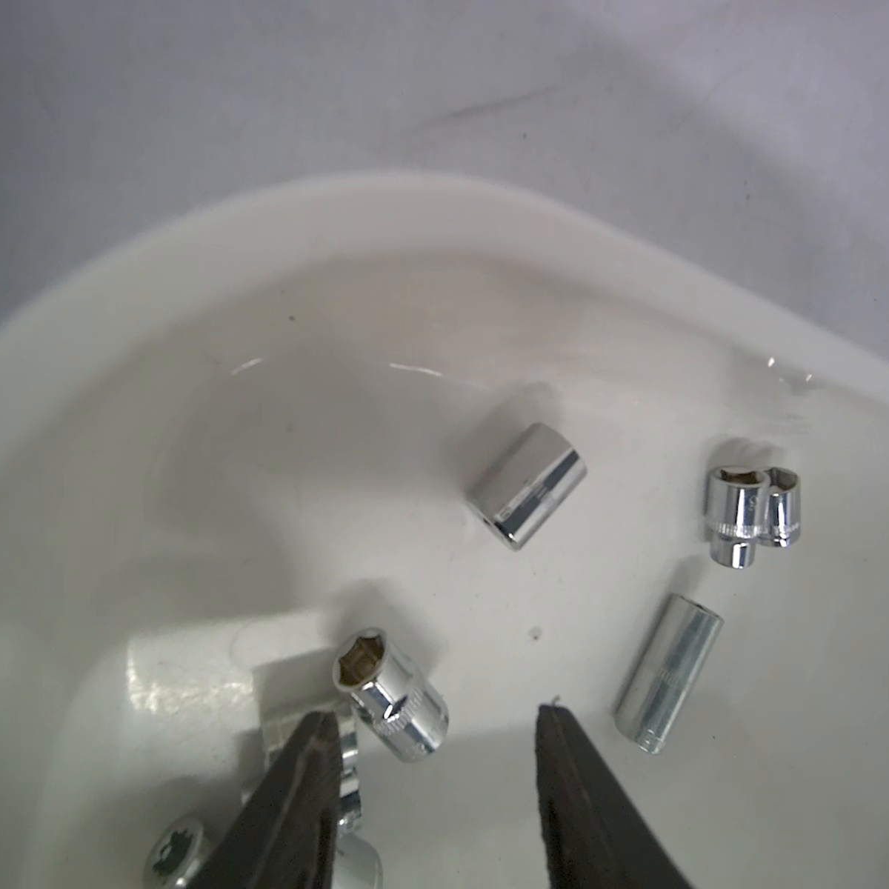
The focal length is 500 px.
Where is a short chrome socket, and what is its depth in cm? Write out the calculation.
Pixel: (378, 677)
Opposite edges: (361, 719), (420, 672)
Size in the image = √((420 - 361)² + (719 - 672)²) = 75 px
True size ≈ 1.7 cm
Distance = focal length · true size / size in the image = 500 · 1.7 / 75 = 11.3 cm
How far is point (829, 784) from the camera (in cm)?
17.1
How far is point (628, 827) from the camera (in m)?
0.07
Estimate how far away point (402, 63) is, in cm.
9.4
